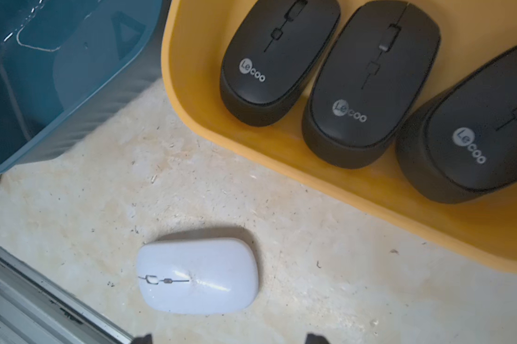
The matte black mouse seen at x=278, y=42 — how much sideways and how much up or down to line up?
Answer:
2.9 centimetres right / 6.1 centimetres up
tcp to the matte black mouse seen at x=278, y=42 along the approach axis, how far
Answer:
About 14.7 centimetres
Must the end effector translate rightward to align with the blue bin seen at x=46, y=21? Yes or no?
Answer:
No
Do the fingers need to come up or go down in the wrist cam's view to aim at the blue bin seen at x=46, y=21?
Answer:
Up
Give me the range from the camera to the blue bin seen at x=46, y=21.
Answer:
About 31.0 centimetres
